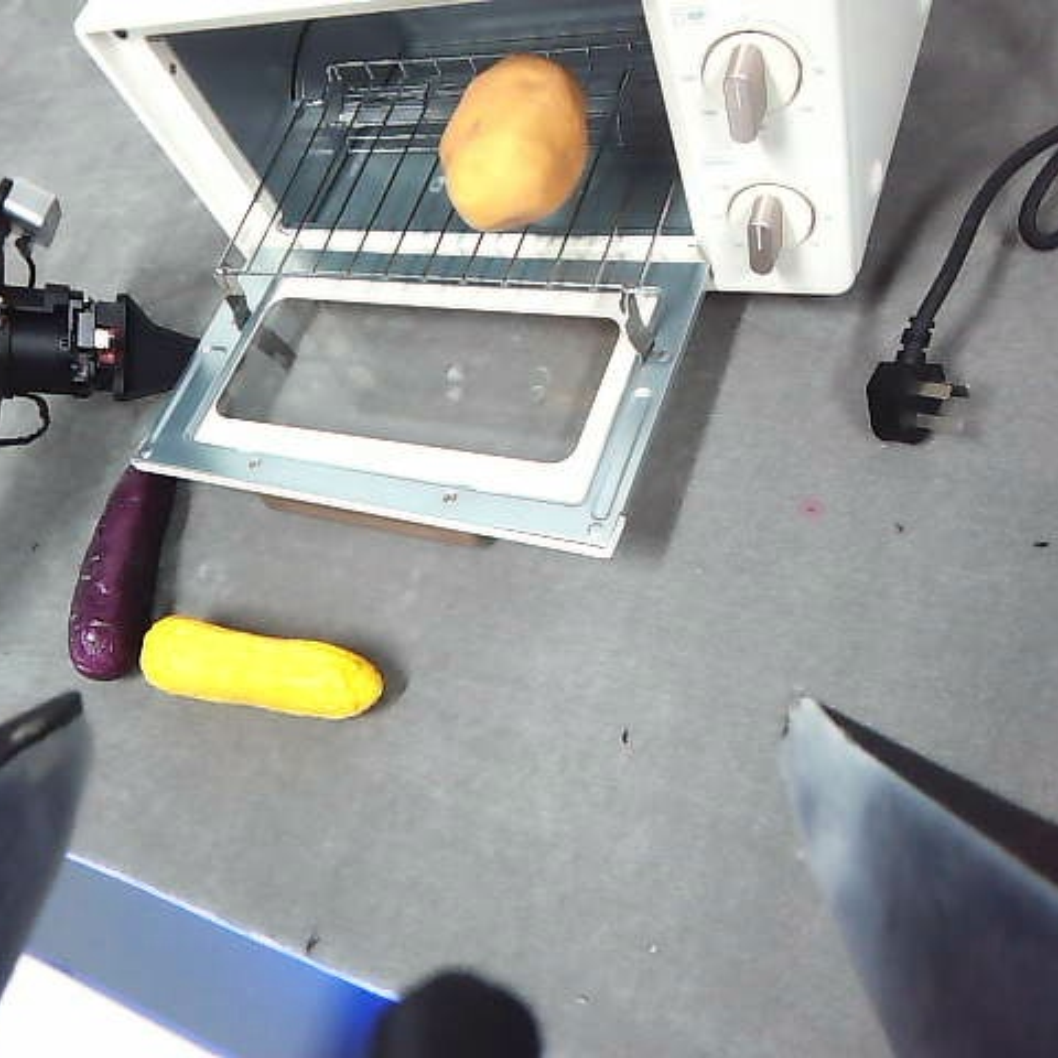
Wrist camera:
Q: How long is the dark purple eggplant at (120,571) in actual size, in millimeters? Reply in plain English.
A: In real life, the dark purple eggplant at (120,571) is about 124 mm long.
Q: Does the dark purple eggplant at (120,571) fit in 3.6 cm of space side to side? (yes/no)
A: no
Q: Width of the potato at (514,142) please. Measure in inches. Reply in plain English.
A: To grasp the potato at (514,142), the gripper must open about 2.7 in.
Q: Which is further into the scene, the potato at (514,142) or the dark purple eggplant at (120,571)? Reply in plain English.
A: Depth comparison of the potato at (514,142) and the dark purple eggplant at (120,571): the farther is the dark purple eggplant.
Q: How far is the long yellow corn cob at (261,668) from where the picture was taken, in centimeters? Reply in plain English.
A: The camera is separated from the long yellow corn cob at (261,668) by 47.4 cm.
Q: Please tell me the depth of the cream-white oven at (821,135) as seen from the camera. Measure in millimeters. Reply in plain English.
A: The z-distance from the camera to the cream-white oven at (821,135) is 391 mm.
